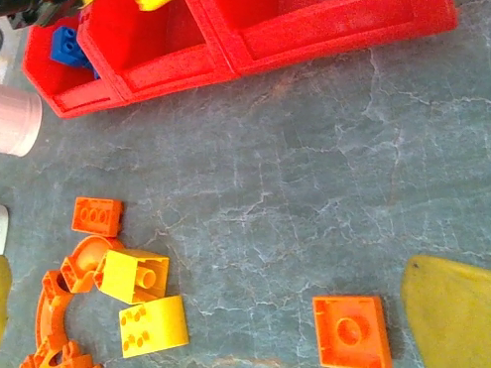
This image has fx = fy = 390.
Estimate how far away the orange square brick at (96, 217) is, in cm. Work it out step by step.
True size: about 3.2 cm
Edge pixels: (94, 233), (100, 198)
Size in the image = sqrt((100 - 94)^2 + (233 - 198)^2) = 36 px
Distance from the camera = focal length * true size / size in the image = 390 * 3.2 / 36 = 34.7 cm
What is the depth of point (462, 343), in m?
0.073
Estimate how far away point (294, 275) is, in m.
0.224
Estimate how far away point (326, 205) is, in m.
0.220
